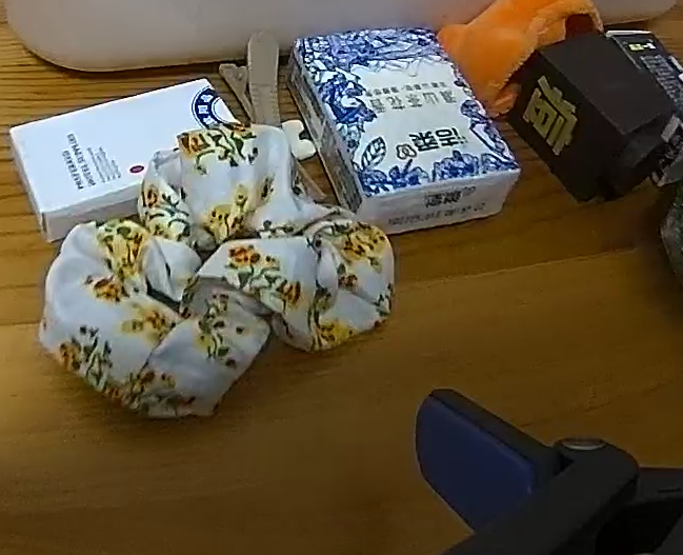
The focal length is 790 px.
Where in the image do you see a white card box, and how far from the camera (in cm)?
(99, 160), 19.6 cm

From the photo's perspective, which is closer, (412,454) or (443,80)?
(412,454)

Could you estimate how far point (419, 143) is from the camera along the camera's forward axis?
0.21 metres

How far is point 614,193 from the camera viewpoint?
0.802ft

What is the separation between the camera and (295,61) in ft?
0.76

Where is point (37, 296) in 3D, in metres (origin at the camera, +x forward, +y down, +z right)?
(0.189, 0.005, -0.076)

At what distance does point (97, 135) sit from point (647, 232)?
6.85 inches

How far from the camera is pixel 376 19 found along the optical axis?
0.797 feet

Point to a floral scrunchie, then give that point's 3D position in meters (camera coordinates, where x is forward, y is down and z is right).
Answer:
(216, 277), at (0.177, 0.000, -0.028)

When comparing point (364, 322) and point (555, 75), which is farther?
point (555, 75)

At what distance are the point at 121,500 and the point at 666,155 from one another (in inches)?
7.50

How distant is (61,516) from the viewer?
16.0 cm

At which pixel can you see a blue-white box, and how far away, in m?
(404, 129), 0.214 m

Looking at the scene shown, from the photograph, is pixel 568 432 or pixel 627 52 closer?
pixel 568 432

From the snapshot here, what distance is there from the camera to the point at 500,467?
0.12 m

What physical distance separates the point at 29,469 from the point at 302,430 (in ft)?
0.21

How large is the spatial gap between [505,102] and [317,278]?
107 mm

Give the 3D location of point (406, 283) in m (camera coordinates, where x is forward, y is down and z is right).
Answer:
(0.214, 0.002, 0.018)

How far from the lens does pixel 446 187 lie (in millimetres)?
210

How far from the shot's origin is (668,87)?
0.823ft

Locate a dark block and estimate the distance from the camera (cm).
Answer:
(595,118), 22.6 cm

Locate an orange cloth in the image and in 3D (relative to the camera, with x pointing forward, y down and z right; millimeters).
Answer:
(521, 23), at (236, -78, 59)
